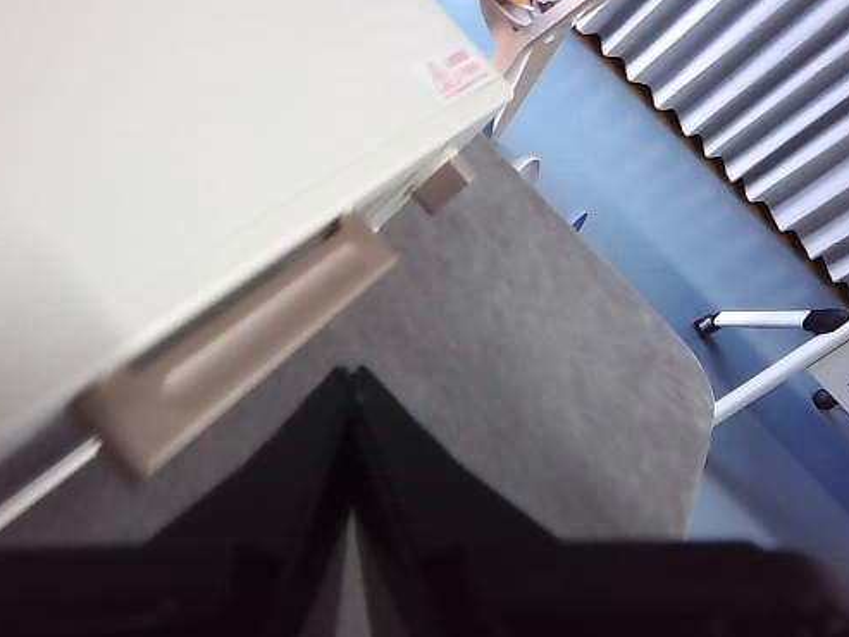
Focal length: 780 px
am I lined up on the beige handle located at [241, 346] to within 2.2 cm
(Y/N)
N
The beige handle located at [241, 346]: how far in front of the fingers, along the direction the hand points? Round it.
0.10 m
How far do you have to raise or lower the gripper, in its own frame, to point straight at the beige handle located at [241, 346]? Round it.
down by 0.04 m
